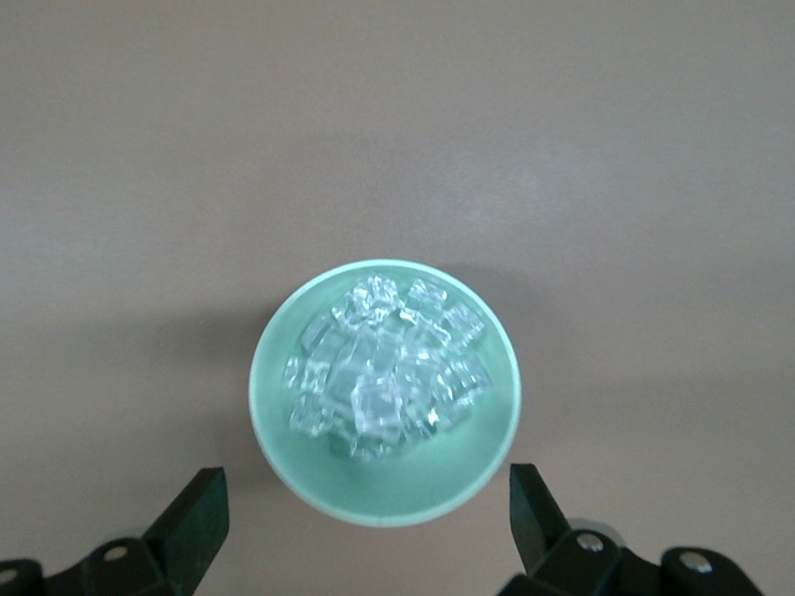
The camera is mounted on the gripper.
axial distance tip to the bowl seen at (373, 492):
4 in
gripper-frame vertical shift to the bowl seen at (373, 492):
2 in down
